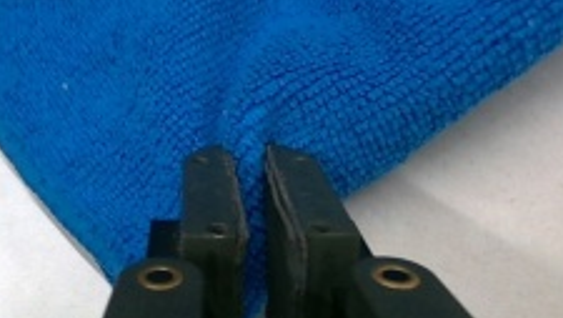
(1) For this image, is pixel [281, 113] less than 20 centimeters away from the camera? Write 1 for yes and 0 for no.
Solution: 1
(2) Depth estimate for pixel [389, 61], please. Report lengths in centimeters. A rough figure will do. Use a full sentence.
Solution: From where the picture was taken, pixel [389, 61] is about 10 centimeters away.
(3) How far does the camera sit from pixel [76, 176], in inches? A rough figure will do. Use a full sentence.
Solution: Pixel [76, 176] has a depth from the camera of 4 inches.
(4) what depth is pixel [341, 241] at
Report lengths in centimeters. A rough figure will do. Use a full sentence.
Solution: In camera coordinates, pixel [341, 241] has a depth of 7 centimeters.
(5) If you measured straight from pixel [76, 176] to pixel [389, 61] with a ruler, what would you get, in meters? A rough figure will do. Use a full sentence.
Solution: Measured point to point, pixel [76, 176] and pixel [389, 61] are 0.07 meters apart.
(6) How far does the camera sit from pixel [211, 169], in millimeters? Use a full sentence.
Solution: Pixel [211, 169] is at a depth of 88 millimeters.
